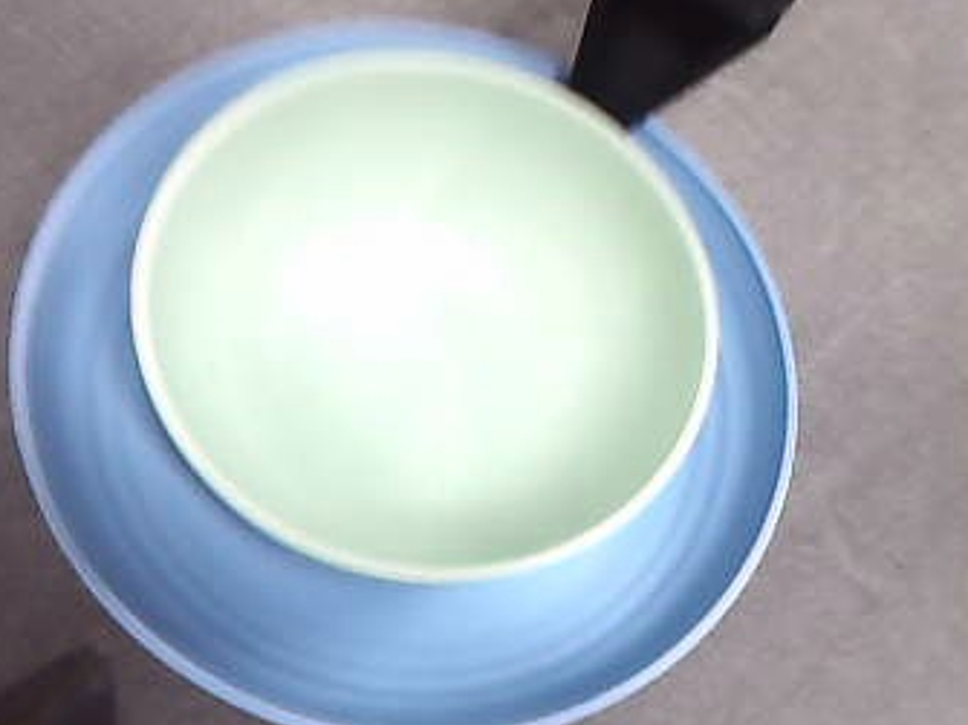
Is the robot's tool lined up with the bowl located at <426, 313>, allowing 3 cm of error?
Nope.
The plate located at <530, 665> sits on which side of the fingers, left or right?
left
Robot, how far forward along the gripper's axis is the bowl located at <426, 313> from your fingertips, in centimeters? Digits only.
23.4
Forward distance along the gripper's axis, fingertips to the plate located at <530, 665>, in centimeters? Digits only.
16.9
